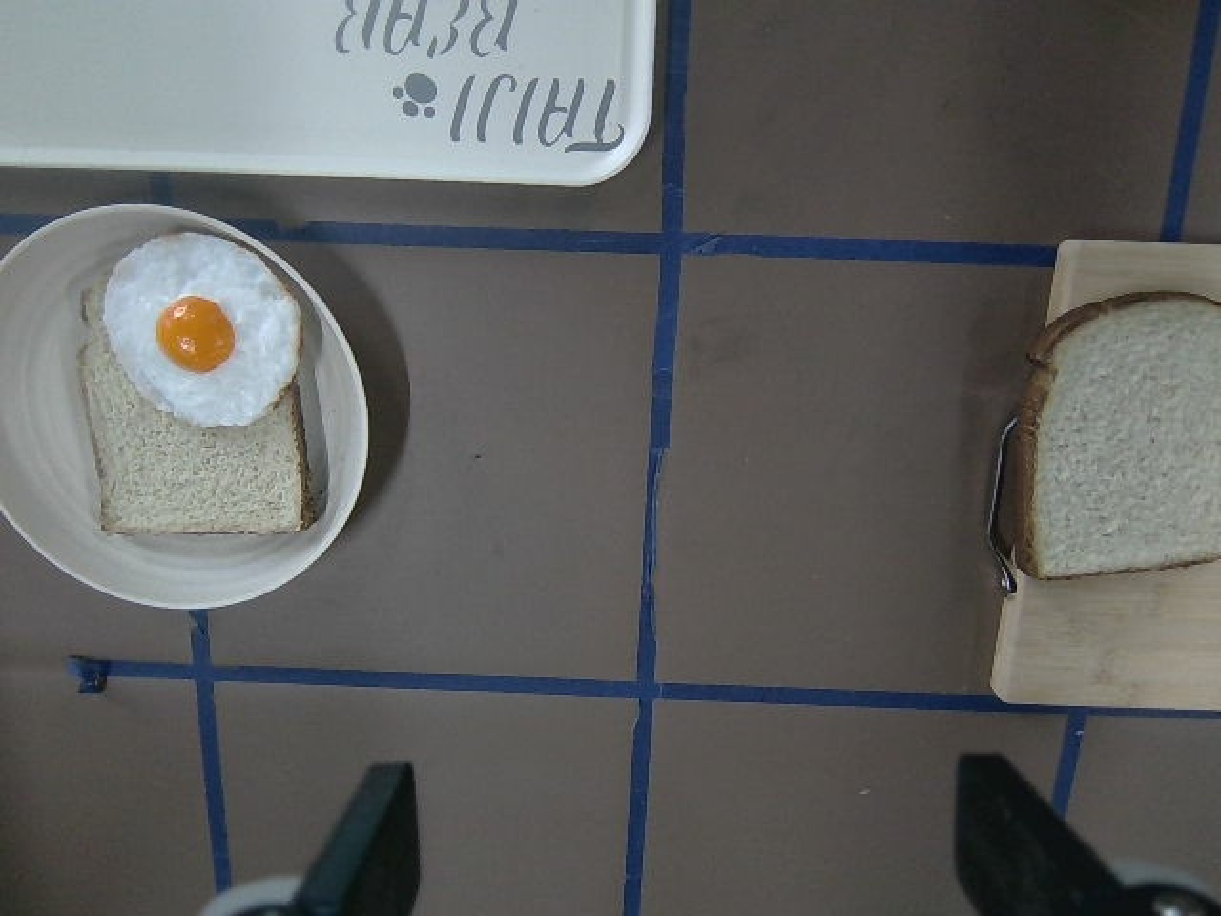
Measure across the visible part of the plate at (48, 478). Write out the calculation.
Actual size ≈ 19.7 cm
Edges: (184, 210), (184, 607)
Apparent size = 607 − 210 = 397 px
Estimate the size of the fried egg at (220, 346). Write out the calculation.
Actual size ≈ 9.4 cm
Edges: (127, 253), (276, 402)
Apparent size = √((276 − 127)² + (402 − 253)²) = 211 px
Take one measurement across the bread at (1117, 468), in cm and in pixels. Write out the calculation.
Actual size ≈ 13.3 cm
Edges: (1117, 298), (1117, 571)
Apparent size = 571 − 298 = 273 px
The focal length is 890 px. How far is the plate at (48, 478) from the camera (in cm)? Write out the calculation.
Distance = focal length × actual size / apparent size = 890 × 19.7 / 397 = 44.2 cm
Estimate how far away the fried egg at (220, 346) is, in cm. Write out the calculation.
Distance = focal length × actual size / apparent size = 890 × 9.4 / 211 = 39.6 cm
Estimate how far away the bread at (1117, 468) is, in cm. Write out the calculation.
Distance = focal length × actual size / apparent size = 890 × 13.3 / 273 = 43.4 cm
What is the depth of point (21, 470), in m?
0.443
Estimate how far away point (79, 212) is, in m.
0.399
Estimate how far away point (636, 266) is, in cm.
42.8
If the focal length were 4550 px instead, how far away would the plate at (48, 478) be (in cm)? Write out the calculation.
Distance = focal length × actual size / apparent size = 4550 × 19.7 / 397 = 225.8 cm
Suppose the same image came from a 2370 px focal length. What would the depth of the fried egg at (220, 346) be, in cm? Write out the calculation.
Distance = focal length × actual size / apparent size = 2370 × 9.4 / 211 = 105.6 cm
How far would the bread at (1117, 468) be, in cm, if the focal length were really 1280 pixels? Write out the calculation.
Distance = focal length × actual size / apparent size = 1280 × 13.3 / 273 = 62.4 cm
